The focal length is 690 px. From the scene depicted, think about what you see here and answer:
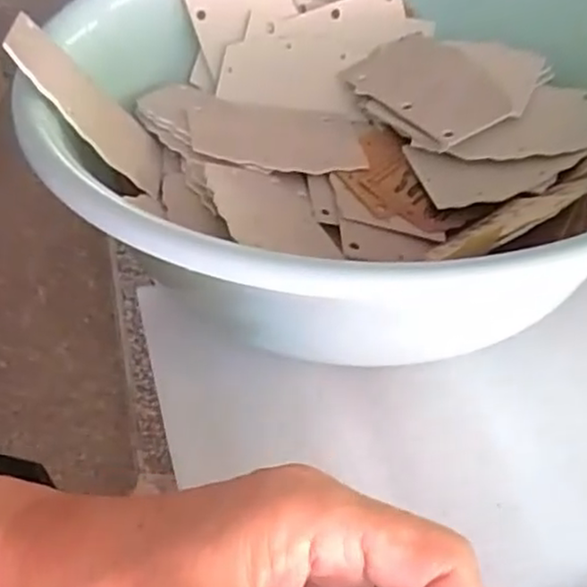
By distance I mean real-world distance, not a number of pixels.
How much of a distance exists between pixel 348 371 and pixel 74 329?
1144 mm

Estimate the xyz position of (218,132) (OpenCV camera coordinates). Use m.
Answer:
(-0.038, -0.076, 0.353)

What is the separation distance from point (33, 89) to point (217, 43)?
147 millimetres

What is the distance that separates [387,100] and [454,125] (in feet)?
0.142

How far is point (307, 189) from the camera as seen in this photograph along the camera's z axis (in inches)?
13.43

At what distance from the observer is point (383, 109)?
0.373m

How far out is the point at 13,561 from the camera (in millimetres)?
177

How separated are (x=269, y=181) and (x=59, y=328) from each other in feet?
3.675

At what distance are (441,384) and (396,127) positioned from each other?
142 millimetres

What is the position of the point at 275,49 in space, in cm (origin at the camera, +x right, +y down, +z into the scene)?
(-1.2, -13.0, 40.5)

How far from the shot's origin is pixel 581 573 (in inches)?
10.00

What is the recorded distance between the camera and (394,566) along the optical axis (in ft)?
0.538

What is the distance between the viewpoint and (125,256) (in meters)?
1.448

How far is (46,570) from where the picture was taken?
0.561 ft

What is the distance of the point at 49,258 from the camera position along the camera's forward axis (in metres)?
1.483

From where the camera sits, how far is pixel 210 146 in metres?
0.341

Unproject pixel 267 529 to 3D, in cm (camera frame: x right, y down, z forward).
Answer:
(-0.7, 5.9, 16.4)
